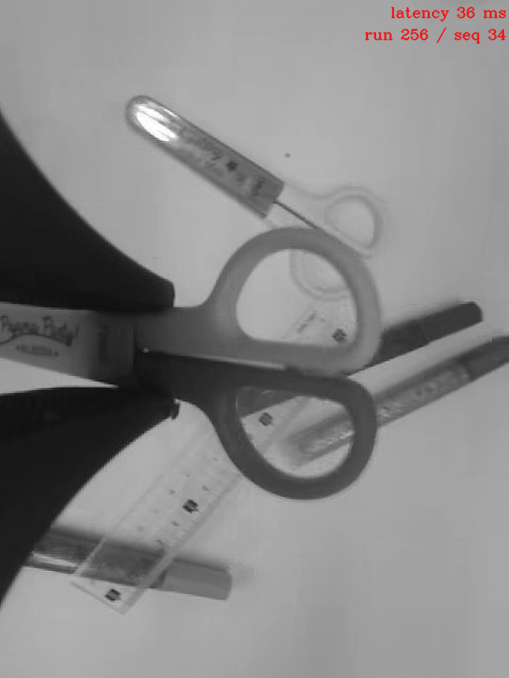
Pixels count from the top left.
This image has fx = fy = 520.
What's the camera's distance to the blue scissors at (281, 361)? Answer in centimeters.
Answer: Estimated at 10.3 cm.
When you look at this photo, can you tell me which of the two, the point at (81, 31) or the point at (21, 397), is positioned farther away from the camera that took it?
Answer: Looks like the point at (81, 31).
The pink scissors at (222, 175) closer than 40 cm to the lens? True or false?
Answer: True
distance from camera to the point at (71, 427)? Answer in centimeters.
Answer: About 7.8 cm from the camera.
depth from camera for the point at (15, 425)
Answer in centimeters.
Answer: Estimated at 7.2 cm.
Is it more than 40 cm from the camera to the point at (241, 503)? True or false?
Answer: False
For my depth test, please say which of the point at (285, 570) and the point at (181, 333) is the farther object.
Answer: The point at (285, 570) is more distant.
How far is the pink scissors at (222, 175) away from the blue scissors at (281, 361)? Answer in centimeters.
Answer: Around 14.3 cm, point to point.
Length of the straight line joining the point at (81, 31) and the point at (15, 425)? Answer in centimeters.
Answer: It's about 18.9 cm.
